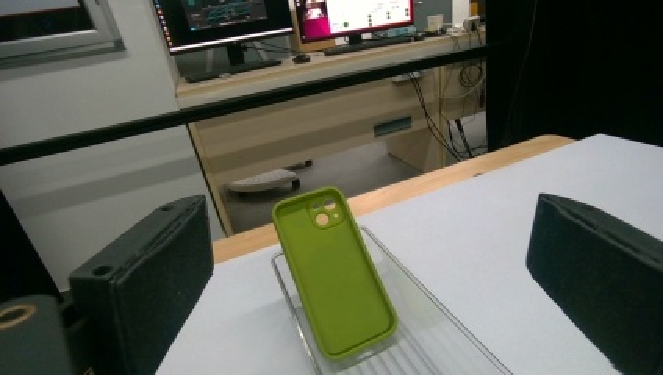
**Question:** Width of the green case please.
a) 2 in b) 3 in c) 1 in
**Answer:** b

**Question:** Give me a length estimate for the green case.
a) 9 in b) 4 in c) 6 in d) 3 in
**Answer:** c

**Question:** distance camera the green case
a) 12 in b) 22 in c) 41 in
**Answer:** a

